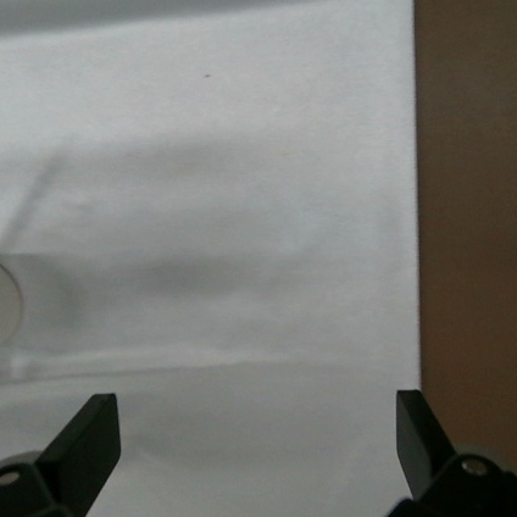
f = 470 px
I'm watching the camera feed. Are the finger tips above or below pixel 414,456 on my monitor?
above
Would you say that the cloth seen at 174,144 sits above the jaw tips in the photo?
yes
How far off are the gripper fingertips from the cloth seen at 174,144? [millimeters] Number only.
264
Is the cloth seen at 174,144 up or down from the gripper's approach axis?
up
